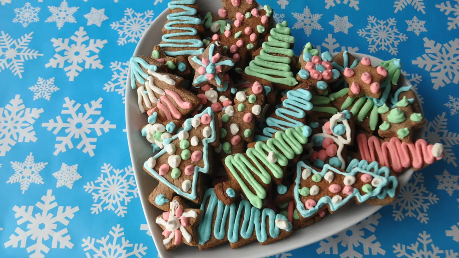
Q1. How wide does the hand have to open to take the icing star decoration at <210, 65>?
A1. Roughly 42 mm.

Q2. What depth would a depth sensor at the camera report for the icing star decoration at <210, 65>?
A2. Approximately 398 mm.

